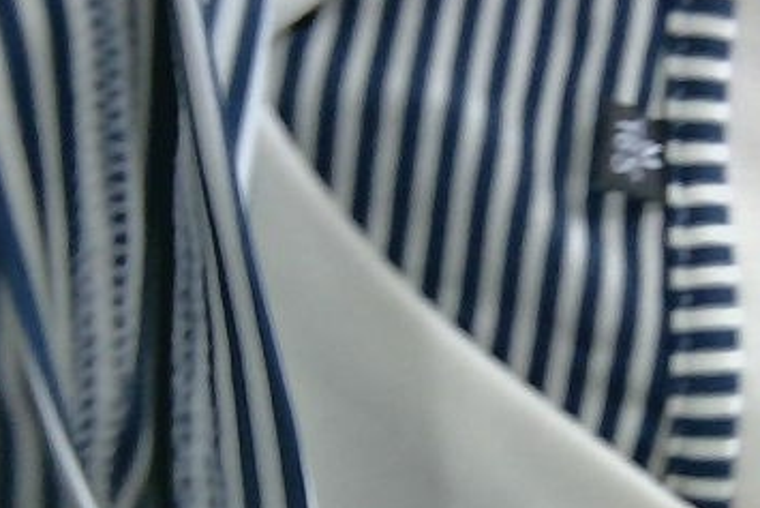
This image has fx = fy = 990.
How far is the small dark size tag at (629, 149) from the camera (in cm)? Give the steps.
Physical size ≈ 1.4 cm
Endpoints: (629, 106), (629, 193)
Size in pixels = 193 - 106 = 87 px
Distance = focal length × physical size / size in pixels = 990 × 1.4 / 87 = 15.9 cm
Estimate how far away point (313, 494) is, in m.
0.141
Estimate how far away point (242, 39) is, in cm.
13.9
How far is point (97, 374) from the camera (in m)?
0.135
